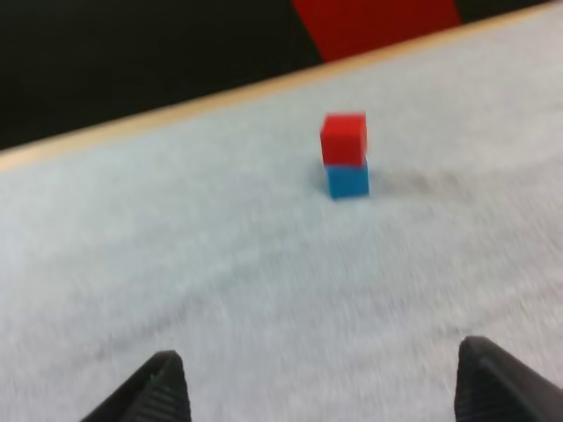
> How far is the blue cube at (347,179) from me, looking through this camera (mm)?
530 millimeters
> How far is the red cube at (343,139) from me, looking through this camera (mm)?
499 millimeters
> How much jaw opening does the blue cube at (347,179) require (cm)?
4.0 centimeters
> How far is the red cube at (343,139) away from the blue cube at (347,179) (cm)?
4.7 centimeters
